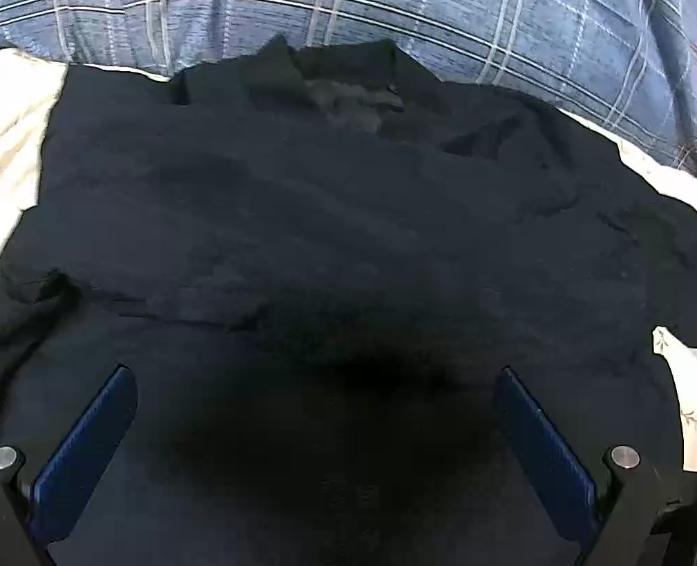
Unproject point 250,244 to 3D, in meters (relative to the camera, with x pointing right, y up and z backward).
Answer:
(-0.047, 0.018, -0.199)

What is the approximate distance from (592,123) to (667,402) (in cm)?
29.5

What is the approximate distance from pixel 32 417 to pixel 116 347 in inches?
2.20

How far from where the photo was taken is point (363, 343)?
0.656 feet

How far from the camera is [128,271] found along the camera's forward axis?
7.04 inches

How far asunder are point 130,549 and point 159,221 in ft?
0.51

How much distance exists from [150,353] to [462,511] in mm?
159

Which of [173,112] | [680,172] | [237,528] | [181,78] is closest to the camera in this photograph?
[237,528]

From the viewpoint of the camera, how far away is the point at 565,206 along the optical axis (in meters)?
0.26

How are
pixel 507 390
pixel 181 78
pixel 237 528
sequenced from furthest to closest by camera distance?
pixel 181 78, pixel 237 528, pixel 507 390

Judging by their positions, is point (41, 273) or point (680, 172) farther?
point (680, 172)

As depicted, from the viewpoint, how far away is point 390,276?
210mm

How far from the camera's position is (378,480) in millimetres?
172

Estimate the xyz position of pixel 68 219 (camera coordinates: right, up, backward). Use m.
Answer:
(-0.141, 0.029, -0.179)

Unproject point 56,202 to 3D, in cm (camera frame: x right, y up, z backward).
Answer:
(-15.2, 3.9, -18.2)

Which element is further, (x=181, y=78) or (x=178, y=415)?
(x=181, y=78)

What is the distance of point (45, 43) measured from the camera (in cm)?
27.6

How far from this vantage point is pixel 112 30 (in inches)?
11.25

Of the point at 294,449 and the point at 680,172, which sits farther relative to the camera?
the point at 680,172

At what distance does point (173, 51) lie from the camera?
31.0 centimetres

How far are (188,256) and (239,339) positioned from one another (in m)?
0.05

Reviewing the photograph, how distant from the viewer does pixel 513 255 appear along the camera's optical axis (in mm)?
231
